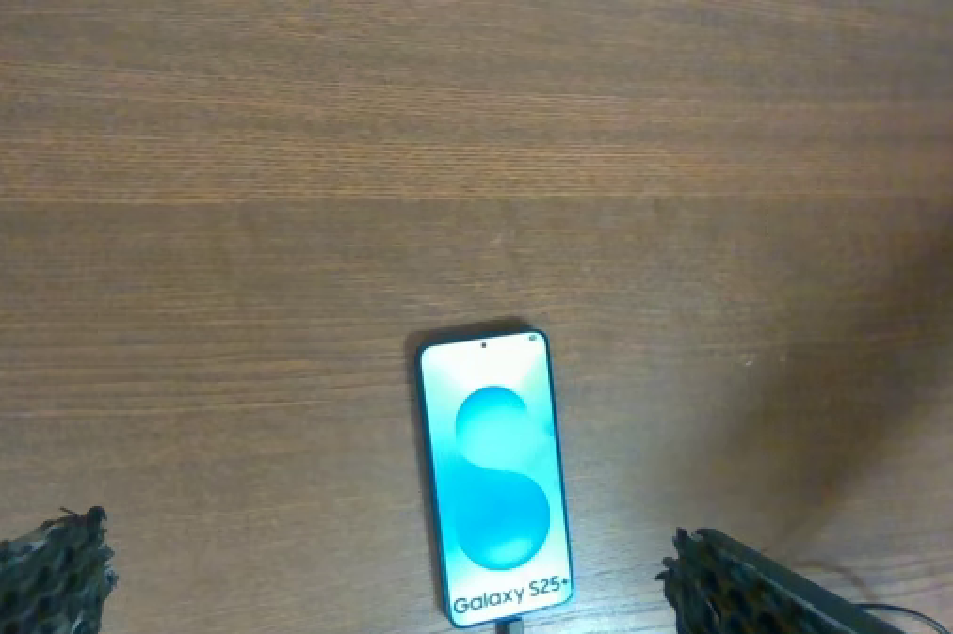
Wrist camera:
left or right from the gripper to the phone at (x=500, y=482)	right
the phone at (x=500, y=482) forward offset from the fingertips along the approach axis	19cm
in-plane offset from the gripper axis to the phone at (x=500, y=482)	right: 5cm and down: 14cm
